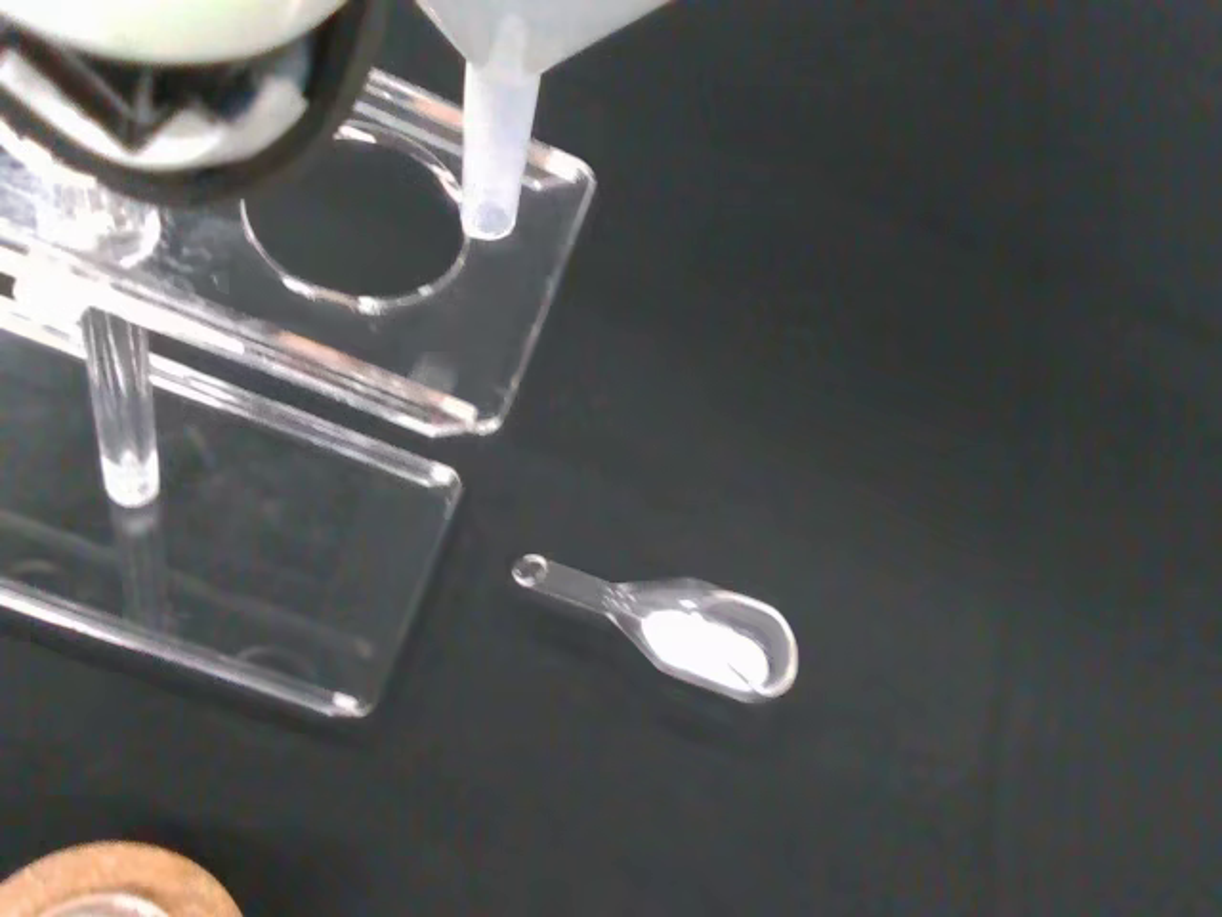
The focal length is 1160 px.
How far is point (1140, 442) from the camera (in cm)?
53.9
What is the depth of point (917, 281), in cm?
54.1
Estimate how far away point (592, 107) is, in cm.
52.9
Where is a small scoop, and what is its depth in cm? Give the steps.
Position in the image: (718, 640)
Endpoints: (514, 566), (796, 668)
Apparent size = √((796 − 514)² + (668 − 566)²) = 300 px
Actual size ≈ 10.8 cm
Distance from the camera = focal length × actual size / apparent size = 1160 × 10.8 / 300 = 41.8 cm
